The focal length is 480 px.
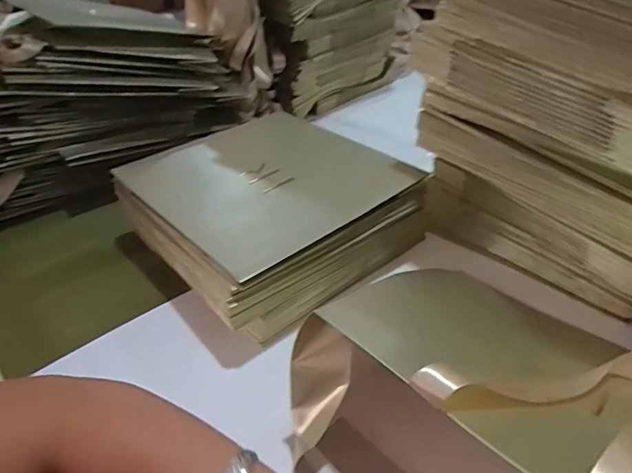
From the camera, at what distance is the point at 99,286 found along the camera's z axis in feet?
1.997

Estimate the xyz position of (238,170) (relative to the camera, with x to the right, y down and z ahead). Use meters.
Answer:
(-0.102, -0.087, 0.630)

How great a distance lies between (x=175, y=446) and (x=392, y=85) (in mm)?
1048

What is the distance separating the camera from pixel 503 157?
55.8cm

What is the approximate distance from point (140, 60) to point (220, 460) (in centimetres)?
68.1

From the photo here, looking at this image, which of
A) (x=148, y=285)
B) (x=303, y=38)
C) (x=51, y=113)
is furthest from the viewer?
(x=303, y=38)

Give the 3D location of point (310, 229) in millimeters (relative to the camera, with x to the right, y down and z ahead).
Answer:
(-6, -7, 523)

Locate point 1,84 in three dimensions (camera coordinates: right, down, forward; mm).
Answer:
(-433, -209, 658)

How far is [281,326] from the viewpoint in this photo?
1.743 feet

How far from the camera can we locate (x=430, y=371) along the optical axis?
0.303 m

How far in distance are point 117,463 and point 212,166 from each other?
433 mm

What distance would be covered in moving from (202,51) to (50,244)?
1.329ft

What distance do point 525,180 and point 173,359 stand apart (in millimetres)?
474

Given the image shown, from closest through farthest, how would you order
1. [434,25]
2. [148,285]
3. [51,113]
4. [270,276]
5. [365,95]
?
[270,276] < [434,25] < [148,285] < [51,113] < [365,95]

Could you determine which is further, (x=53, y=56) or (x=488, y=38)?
(x=53, y=56)

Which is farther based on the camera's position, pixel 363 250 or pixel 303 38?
pixel 303 38

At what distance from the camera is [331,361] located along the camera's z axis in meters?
0.380

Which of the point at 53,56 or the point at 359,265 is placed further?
the point at 53,56

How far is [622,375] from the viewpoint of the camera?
38.1 cm

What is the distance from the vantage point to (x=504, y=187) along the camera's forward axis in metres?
0.584

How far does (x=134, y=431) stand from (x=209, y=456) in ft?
0.160

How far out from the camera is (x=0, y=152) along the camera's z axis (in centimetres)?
67.3

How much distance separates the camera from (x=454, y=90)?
53.8 centimetres
